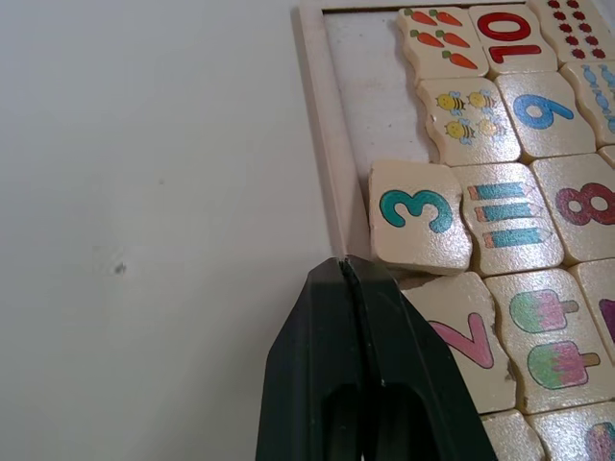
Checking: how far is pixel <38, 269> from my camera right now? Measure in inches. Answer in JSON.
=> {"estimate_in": 4.0}
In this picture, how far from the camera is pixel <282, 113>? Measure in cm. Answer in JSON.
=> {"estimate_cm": 12.8}
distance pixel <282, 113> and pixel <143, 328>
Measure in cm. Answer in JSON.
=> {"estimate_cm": 7.9}
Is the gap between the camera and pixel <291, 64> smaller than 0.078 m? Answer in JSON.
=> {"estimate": false}
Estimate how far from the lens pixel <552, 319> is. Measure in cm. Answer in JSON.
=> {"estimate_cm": 10.3}
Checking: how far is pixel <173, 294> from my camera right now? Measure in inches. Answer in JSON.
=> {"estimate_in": 4.0}
